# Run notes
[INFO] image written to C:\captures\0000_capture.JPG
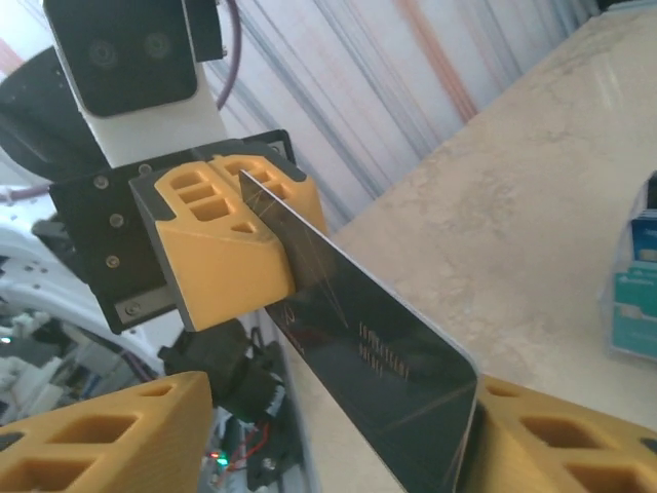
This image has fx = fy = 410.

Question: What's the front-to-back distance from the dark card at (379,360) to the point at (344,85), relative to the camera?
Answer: 606 mm

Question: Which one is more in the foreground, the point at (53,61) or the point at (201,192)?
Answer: The point at (201,192)

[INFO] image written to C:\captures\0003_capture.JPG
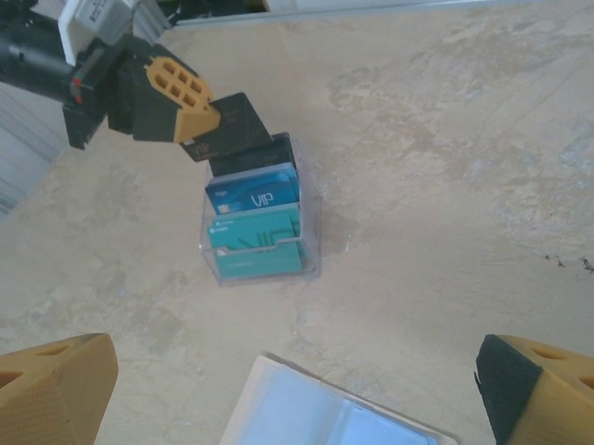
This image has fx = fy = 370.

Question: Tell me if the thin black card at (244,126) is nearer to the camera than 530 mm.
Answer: Yep

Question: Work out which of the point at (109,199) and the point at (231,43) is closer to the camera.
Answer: The point at (109,199)

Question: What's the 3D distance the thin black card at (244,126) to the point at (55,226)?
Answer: 385 mm

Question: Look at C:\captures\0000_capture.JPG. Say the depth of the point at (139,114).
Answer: 147 mm

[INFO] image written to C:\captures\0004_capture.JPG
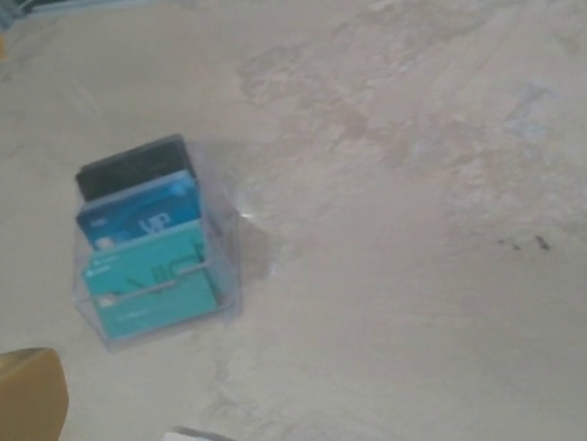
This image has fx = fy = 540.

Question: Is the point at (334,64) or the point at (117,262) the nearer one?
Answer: The point at (117,262)

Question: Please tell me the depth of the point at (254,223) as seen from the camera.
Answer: 423 mm

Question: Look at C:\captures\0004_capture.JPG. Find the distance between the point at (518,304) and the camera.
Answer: 315 mm

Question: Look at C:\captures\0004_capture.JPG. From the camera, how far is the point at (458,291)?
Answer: 333 mm

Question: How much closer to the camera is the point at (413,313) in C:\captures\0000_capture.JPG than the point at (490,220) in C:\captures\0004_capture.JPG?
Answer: 286 mm

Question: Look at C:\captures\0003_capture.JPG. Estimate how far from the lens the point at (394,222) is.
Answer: 340 mm

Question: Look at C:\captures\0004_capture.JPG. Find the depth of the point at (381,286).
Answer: 353 mm

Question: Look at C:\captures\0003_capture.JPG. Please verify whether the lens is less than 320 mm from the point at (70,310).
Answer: Nope

